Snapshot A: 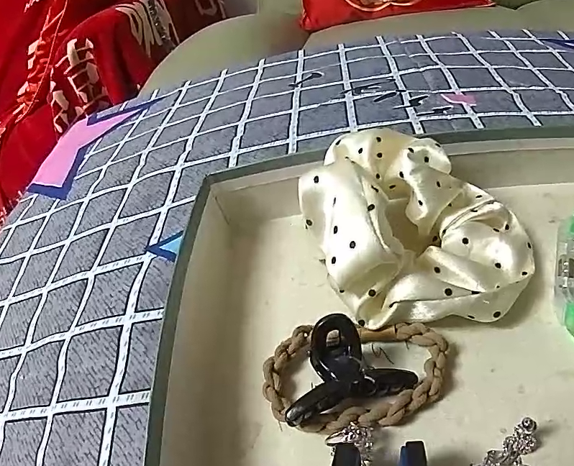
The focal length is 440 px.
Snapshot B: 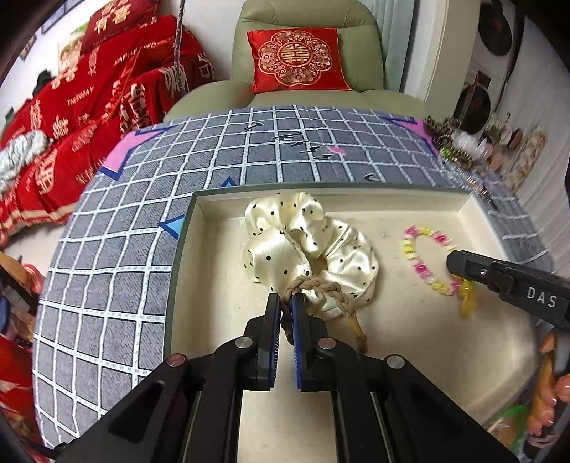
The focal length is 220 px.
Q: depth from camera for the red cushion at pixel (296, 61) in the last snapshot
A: 26 in
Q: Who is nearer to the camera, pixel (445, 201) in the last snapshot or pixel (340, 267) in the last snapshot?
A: Pixel (340, 267) in the last snapshot
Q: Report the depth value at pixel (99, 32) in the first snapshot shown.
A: 30 in
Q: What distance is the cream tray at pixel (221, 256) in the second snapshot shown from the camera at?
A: 7 in
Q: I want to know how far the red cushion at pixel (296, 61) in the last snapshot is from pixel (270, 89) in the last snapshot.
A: 7 in
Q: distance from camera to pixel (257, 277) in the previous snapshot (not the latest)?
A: 8 in
